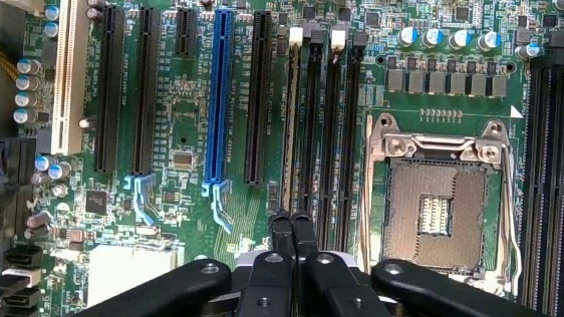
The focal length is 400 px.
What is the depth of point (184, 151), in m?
0.215
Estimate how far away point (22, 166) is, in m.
0.209
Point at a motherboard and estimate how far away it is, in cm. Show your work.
Position in the image: (225, 81)
Endpoints: (23, 125), (528, 96)
Span in pixels = √((528 − 23)² + (125 − 96)²) = 506 px
Physical span ≈ 27.2 cm
Distance from the camera = focal length × physical span ÷ span in pixels = 400 × 27.2 ÷ 506 = 21.5 cm
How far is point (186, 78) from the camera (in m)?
0.215
